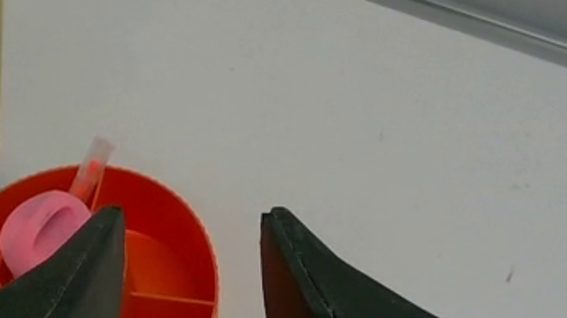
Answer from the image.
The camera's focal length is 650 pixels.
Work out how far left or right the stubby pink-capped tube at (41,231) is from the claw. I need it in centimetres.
6.5 centimetres to the left
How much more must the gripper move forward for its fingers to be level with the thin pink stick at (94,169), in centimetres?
About 13.7 centimetres
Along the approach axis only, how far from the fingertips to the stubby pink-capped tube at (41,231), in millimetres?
About 64 millimetres
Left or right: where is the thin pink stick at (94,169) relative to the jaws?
Left
